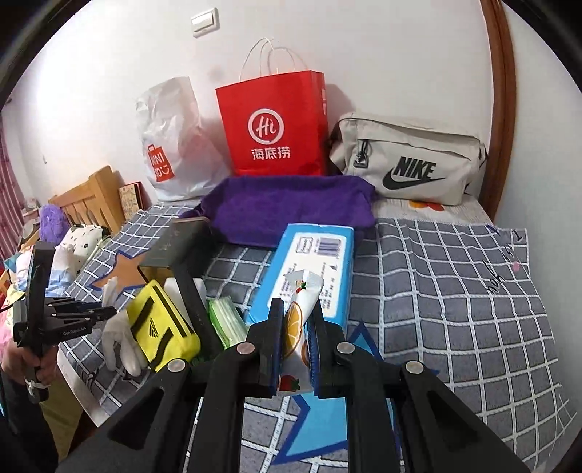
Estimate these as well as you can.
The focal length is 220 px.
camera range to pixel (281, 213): 0.433 m
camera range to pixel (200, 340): 0.198 m
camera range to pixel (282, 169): 0.501 m
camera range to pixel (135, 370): 0.182 m
